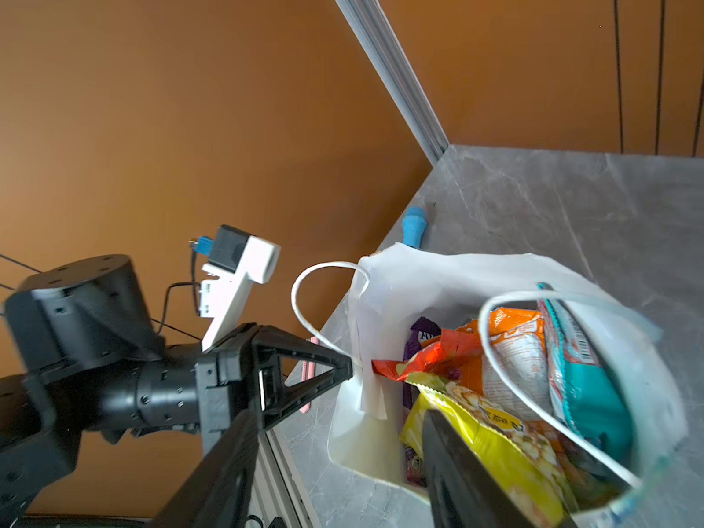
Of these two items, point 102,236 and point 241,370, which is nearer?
point 241,370

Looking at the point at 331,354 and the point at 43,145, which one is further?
the point at 43,145

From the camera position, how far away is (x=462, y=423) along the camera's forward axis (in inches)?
8.43

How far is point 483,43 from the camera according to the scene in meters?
0.46

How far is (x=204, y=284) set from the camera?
236 millimetres

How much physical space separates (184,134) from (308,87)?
0.753 ft

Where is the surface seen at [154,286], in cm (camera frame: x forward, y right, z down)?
(50.0, -34.3, 3.6)

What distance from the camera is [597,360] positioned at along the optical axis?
0.23 meters

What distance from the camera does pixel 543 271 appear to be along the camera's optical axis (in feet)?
0.71

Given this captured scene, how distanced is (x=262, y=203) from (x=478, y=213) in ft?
1.35

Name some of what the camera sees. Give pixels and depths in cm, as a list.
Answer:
- teal packet [584, 379]: 22.3 cm
- light-blue stick [415, 223]: 60.5 cm
- yellow packet [488, 434]: 20.7 cm

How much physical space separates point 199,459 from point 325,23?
34.21 inches

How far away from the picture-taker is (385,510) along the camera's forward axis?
42.9 centimetres

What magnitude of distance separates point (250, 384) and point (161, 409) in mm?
69

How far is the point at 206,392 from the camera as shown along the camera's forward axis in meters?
0.19

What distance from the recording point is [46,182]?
0.38m

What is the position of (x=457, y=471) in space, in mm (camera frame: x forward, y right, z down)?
(70, 24, 44)

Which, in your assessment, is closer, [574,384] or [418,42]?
[574,384]
